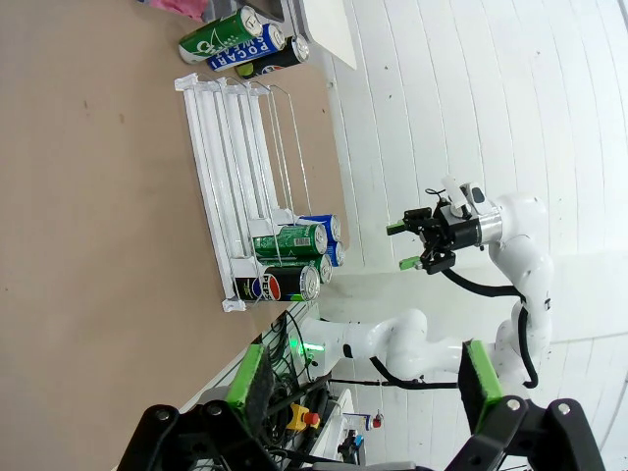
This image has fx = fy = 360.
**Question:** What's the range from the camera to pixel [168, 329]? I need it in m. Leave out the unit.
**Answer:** 0.454

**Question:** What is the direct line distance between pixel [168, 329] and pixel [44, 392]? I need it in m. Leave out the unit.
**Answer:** 0.204

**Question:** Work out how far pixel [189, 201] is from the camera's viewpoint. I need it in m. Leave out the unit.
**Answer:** 0.509

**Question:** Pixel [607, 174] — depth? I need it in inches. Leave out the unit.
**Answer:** 56.1

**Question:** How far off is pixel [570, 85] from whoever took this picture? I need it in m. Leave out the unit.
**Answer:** 1.417

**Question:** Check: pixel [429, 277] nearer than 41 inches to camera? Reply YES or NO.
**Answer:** NO

